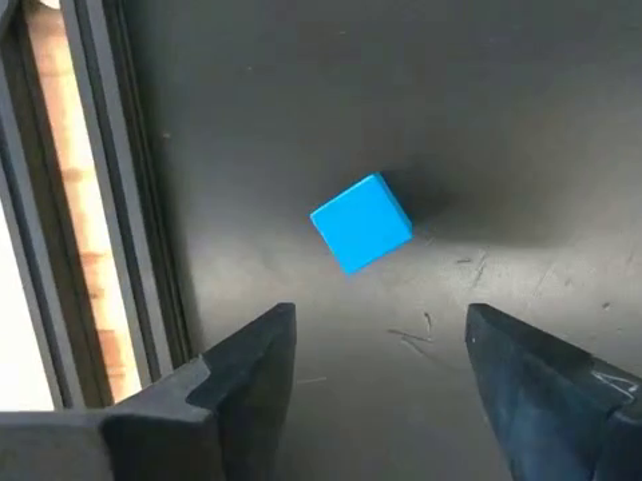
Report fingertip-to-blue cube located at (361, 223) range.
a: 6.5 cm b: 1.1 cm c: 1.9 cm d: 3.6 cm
a

